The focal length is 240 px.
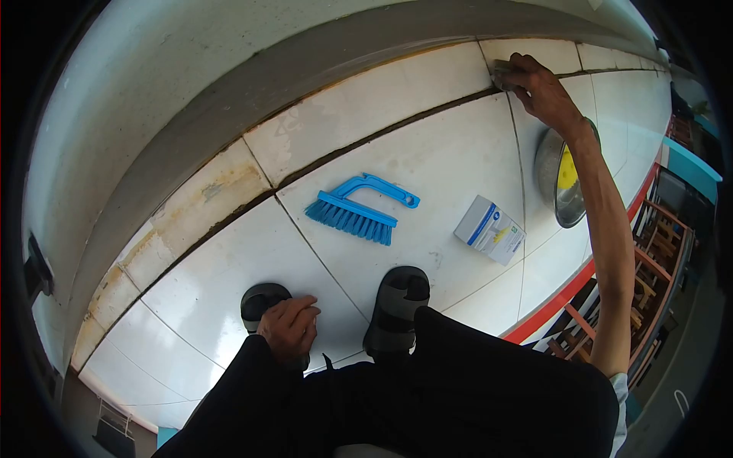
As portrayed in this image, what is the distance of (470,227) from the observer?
1.298ft

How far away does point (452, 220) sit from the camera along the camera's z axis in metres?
0.386

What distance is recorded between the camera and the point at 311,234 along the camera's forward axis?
334mm

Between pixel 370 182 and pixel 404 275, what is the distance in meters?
0.174

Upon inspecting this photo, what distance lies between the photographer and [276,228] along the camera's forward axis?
0.317 meters

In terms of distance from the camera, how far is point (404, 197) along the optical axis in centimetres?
33.2

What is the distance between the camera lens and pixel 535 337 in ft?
2.638

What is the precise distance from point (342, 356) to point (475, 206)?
42.9 cm

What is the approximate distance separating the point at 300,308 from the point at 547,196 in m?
0.472

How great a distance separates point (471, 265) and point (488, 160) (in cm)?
21.7

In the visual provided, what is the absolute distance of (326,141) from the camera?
298 millimetres

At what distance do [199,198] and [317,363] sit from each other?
0.414 metres

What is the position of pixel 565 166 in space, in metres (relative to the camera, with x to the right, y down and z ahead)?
(0.382, -0.138, 0.335)

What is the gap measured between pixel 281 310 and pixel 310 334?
6.1 cm

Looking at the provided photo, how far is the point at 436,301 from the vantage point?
0.473m

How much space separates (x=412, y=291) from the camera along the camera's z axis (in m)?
0.398

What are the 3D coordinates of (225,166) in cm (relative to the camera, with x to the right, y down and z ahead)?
(-20.7, -9.7, 27.3)

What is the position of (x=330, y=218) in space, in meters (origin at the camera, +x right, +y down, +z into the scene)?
(-0.055, -0.022, 0.303)
